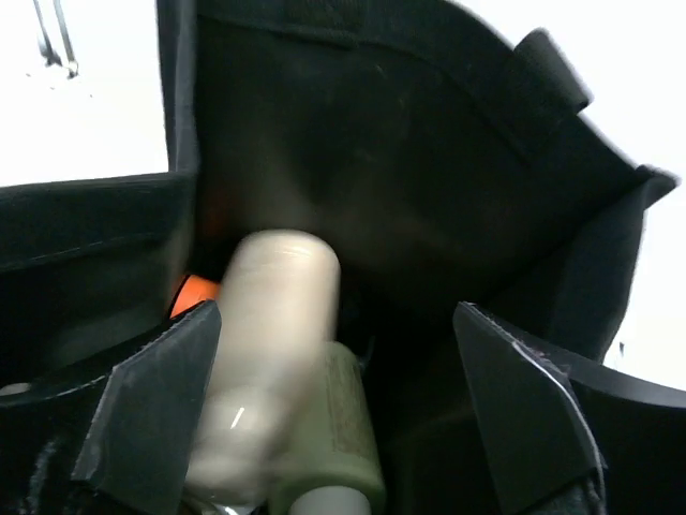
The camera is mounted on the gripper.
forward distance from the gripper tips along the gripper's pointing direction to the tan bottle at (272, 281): 3 inches
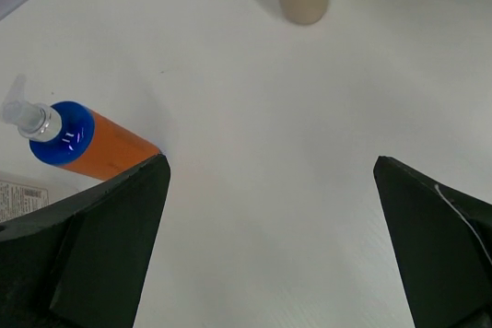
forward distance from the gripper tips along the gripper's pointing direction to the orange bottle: 4 inches
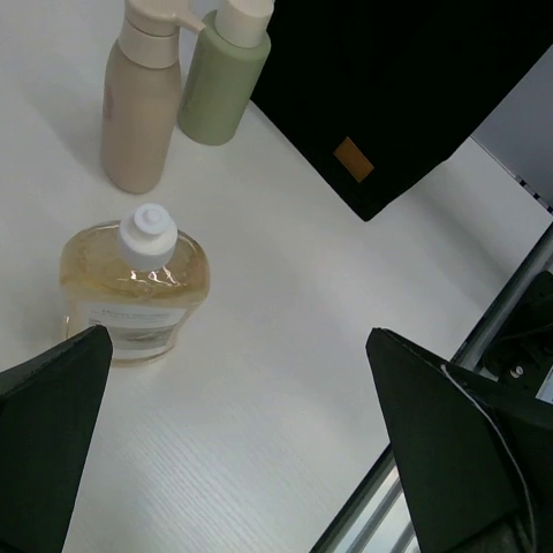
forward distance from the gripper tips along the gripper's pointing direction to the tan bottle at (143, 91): 10 inches
